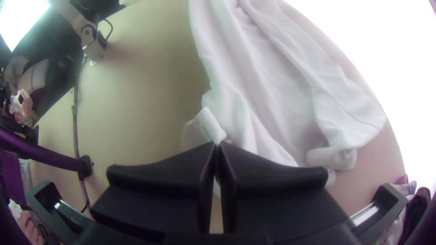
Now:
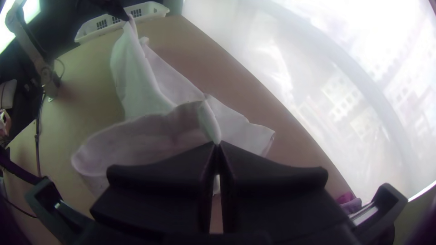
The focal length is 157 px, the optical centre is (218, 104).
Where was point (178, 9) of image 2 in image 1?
out of view
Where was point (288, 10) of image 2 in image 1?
out of view
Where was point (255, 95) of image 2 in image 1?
[340, 62]
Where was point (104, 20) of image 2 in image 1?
out of view
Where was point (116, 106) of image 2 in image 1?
[193, 60]
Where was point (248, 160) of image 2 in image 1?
on the gripper
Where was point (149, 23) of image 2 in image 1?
out of view
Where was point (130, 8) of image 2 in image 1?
out of view
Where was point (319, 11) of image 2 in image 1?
out of view
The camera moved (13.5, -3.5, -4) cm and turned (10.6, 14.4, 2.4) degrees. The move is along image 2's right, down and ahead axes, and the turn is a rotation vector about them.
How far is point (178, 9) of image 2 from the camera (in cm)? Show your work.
Same point in image 1: out of view, so can't triangulate
Depth ~ 115.9 cm
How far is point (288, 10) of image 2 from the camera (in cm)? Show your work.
Same point in image 1: out of view, so can't triangulate
Depth ~ 50.3 cm
